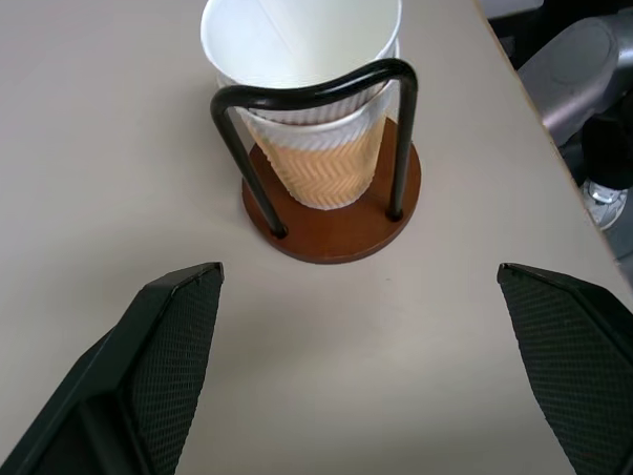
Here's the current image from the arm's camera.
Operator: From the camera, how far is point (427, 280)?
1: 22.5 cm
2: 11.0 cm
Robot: 1
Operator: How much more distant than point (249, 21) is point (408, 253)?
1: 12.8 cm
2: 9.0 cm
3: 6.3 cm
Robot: 3
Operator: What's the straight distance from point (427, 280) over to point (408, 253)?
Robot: 1.8 cm.
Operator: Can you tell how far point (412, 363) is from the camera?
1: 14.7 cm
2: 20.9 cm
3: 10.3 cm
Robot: 2
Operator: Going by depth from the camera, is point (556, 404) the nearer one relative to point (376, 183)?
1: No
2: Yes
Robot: 2
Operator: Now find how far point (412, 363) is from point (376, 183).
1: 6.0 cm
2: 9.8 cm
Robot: 2
